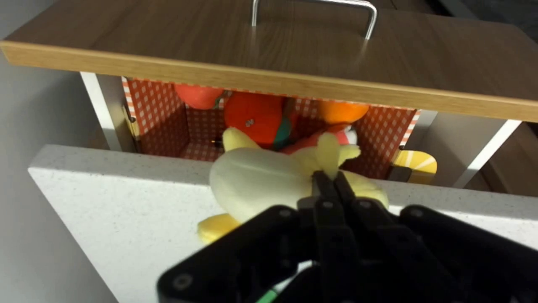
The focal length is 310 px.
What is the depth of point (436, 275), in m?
0.079
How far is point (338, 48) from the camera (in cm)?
25.3
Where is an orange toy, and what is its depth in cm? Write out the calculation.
Location: (338, 112)
Edges: (318, 112), (365, 112)
Apparent span = 365 − 318 = 47 px
True span ≈ 4.9 cm
Depth = focal length × true span / apparent span = 310 × 4.9 / 47 = 32.3 cm
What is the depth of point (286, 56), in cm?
23.7
